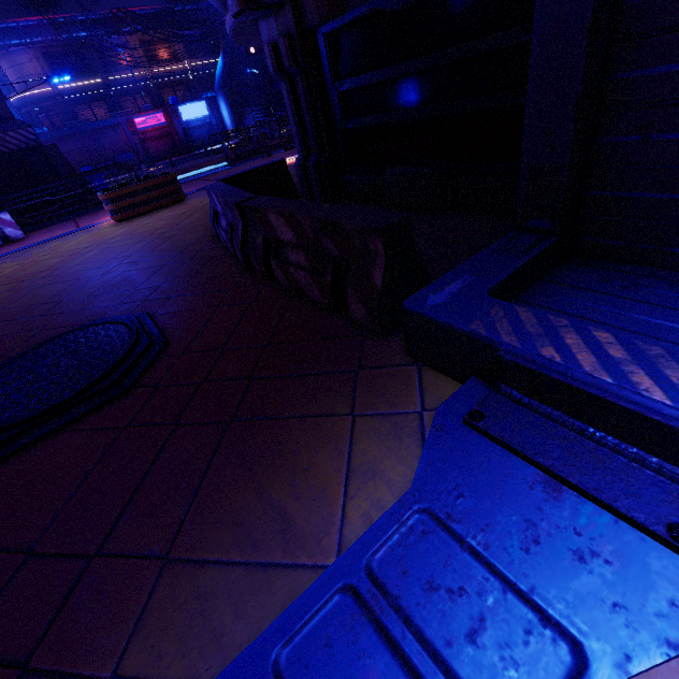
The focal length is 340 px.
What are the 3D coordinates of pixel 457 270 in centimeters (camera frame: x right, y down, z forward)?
(90, -53, 262)

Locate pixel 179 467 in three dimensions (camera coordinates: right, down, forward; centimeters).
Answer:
(-102, 82, 220)

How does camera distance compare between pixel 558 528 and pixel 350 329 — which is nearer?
pixel 558 528

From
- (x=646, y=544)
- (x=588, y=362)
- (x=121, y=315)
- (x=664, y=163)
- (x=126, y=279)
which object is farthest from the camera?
(x=126, y=279)

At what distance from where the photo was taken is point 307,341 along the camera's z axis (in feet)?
10.0

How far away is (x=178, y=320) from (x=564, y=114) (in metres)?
3.97

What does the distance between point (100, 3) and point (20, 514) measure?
28.9 meters

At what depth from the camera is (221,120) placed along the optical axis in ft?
140

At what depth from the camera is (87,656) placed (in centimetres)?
147

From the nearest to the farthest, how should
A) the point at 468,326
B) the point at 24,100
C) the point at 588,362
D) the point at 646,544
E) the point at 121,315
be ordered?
the point at 646,544 → the point at 588,362 → the point at 468,326 → the point at 121,315 → the point at 24,100

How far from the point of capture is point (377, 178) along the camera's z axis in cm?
591

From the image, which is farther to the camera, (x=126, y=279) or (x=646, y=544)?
(x=126, y=279)

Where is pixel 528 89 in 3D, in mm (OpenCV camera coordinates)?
(1329, -1761, 2411)

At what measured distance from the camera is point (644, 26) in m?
1.99

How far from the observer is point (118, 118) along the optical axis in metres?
36.6

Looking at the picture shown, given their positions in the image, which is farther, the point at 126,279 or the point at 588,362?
the point at 126,279

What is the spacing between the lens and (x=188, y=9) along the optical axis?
32.2 meters

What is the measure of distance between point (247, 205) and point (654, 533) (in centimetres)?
428

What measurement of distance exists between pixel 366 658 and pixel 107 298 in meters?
5.49

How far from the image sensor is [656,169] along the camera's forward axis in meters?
2.25

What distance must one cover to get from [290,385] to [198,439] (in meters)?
0.73

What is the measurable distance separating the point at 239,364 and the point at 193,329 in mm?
1046

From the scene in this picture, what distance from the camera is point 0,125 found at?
16.5m
